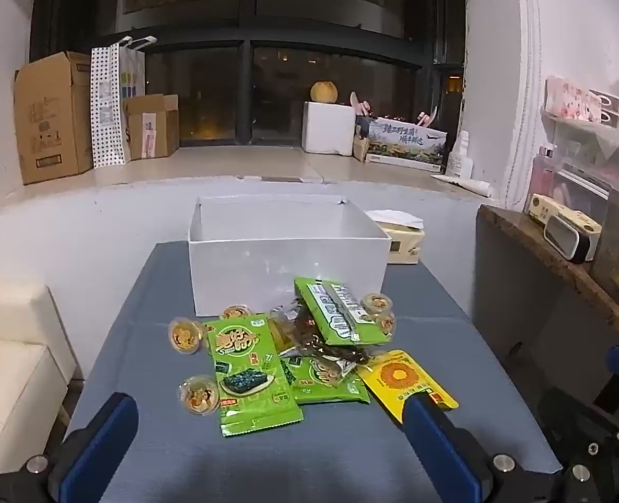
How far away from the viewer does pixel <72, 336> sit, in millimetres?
I'd say 769 mm.
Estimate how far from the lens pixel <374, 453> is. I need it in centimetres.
It's about 27.3 cm away.
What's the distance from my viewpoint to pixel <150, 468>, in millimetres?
I'd say 223 mm.
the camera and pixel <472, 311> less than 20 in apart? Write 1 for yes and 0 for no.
0
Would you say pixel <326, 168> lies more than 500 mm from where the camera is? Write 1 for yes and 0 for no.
1
